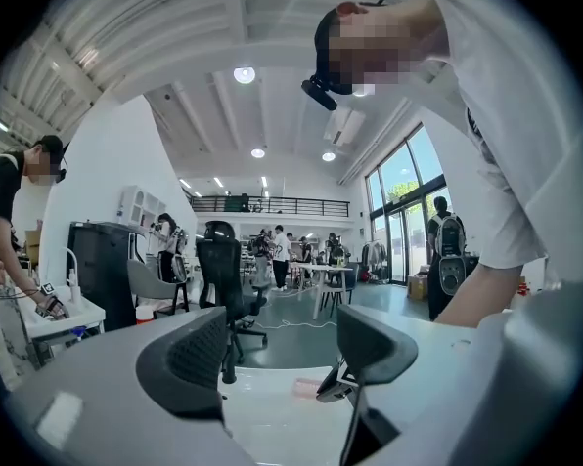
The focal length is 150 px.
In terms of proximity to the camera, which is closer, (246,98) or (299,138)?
(246,98)

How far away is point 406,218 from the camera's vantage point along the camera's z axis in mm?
3948

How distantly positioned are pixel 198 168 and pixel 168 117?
9.321 ft

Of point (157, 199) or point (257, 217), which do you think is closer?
point (157, 199)

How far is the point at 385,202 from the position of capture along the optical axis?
15.752ft

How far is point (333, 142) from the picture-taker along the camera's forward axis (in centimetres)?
448.6

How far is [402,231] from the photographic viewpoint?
4.095 meters

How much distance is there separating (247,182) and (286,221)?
112.59 inches

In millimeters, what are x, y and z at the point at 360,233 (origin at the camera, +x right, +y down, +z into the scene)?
(2877, 0, 5883)

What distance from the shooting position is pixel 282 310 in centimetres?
229.5

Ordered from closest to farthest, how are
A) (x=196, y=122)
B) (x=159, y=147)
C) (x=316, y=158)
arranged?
1. (x=159, y=147)
2. (x=196, y=122)
3. (x=316, y=158)

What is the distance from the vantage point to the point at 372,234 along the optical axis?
18.067 ft

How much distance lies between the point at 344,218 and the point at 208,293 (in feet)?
20.947

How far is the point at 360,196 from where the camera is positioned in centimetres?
595.3

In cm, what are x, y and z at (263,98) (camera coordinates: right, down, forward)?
(-87.3, -451.5, 385.2)

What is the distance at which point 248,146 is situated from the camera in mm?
6353

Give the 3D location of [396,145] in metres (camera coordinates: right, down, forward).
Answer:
(3.516, -2.908, 3.927)

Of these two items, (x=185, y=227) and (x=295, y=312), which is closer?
(x=295, y=312)

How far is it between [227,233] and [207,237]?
0.170 m

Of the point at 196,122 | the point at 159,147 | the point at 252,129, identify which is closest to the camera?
the point at 159,147

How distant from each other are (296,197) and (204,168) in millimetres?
4808

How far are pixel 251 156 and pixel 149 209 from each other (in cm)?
555.4

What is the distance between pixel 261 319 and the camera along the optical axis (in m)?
1.860
